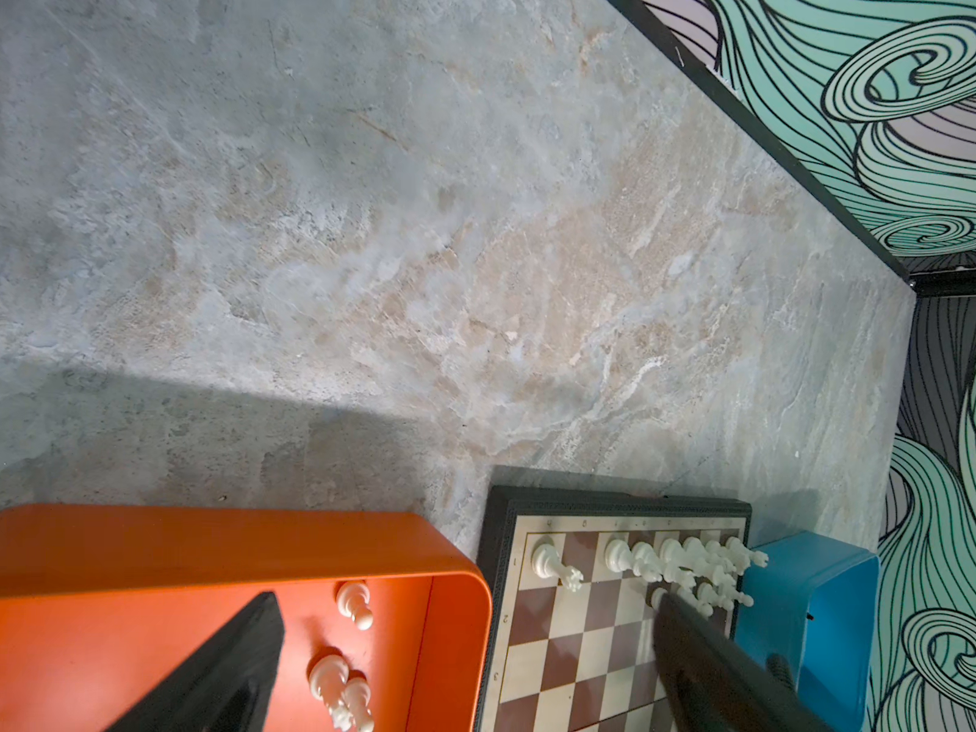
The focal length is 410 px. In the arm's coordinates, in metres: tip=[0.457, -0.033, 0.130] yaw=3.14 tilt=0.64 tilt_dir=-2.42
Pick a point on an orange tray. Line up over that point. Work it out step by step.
Orange tray: at (46, 618)
Going straight down, the gripper lands at: (340, 475)
Offset right in the image ≈ -0.104 m
Offset up in the image ≈ -0.032 m
Image right, in the arm's axes = (cos(yaw), sin(yaw)) = (cos(3.14), sin(3.14)) = (-1.000, 0.002)
Image up, in the arm's axes = (-sin(yaw), cos(yaw)) = (-0.002, -1.000)
Move = offset right × image right + offset up × image up = -0.104 × (-1.000, 0.002) + (-0.032) × (-0.002, -1.000) = (0.104, 0.032) m
New position = tip + move = (0.457, -0.033) + (0.104, 0.032) = (0.561, -0.001) m
Distance to move = √(0.104² + 0.032²) = 0.109 m
Already lined up (within 0.02 m)? 0.109 ≥ 0.02, so no
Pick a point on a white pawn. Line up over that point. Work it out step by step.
White pawn: at (546, 560)
Going straight down, the gripper lands at: (340, 475)
Offset right in the image ≈ 0.111 m
Offset up in the image ≈ -0.057 m
Image right, in the arm's axes = (cos(yaw), sin(yaw)) = (cos(3.14), sin(3.14)) = (-1.000, 0.002)
Image up, in the arm's axes = (-sin(yaw), cos(yaw)) = (-0.002, -1.000)
Move = offset right × image right + offset up × image up = 0.111 × (-1.000, 0.002) + (-0.057) × (-0.002, -1.000) = (-0.111, 0.057) m
New position = tip + move = (0.457, -0.033) + (-0.111, 0.057) = (0.346, 0.024) m
Distance to move = √((-0.111)² + 0.057²) = 0.125 m
Already lined up (within 0.02 m)? 0.125 ≥ 0.02, so no
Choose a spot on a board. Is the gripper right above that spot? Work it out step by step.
Board: at (570, 677)
Going straight down, the gripper lands at: (340, 475)
Offset right in the image ≈ 0.141 m
Offset up in the image ≈ -0.142 m
Image right, in the arm's axes = (cos(yaw), sin(yaw)) = (cos(3.14), sin(3.14)) = (-1.000, 0.002)
Image up, in the arm's axes = (-sin(yaw), cos(yaw)) = (-0.002, -1.000)
Move = offset right × image right + offset up × image up = 0.141 × (-1.000, 0.002) + (-0.142) × (-0.002, -1.000) = (-0.141, 0.142) m
New position = tip + move = (0.457, -0.033) + (-0.141, 0.142) = (0.316, 0.109) m
Distance to move = √((-0.141)² + 0.142²) = 0.200 m
Lined up (within 0.02 m)? 0.200 ≥ 0.02, so no
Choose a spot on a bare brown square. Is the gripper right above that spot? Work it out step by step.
Bare brown square: at (534, 601)
Going straight down, the gripper lands at: (340, 475)
Offset right in the image ≈ 0.109 m
Offset up in the image ≈ -0.084 m
Image right, in the arm's axes = (cos(yaw), sin(yaw)) = (cos(3.14), sin(3.14)) = (-1.000, 0.002)
Image up, in the arm's axes = (-sin(yaw), cos(yaw)) = (-0.002, -1.000)
Move = offset right × image right + offset up × image up = 0.109 × (-1.000, 0.002) + (-0.084) × (-0.002, -1.000) = (-0.109, 0.084) m
New position = tip + move = (0.457, -0.033) + (-0.109, 0.084) = (0.348, 0.051) m
Distance to move = √((-0.109)² + 0.084²) = 0.138 m
Lined up (within 0.02 m)? 0.138 ≥ 0.02, so no
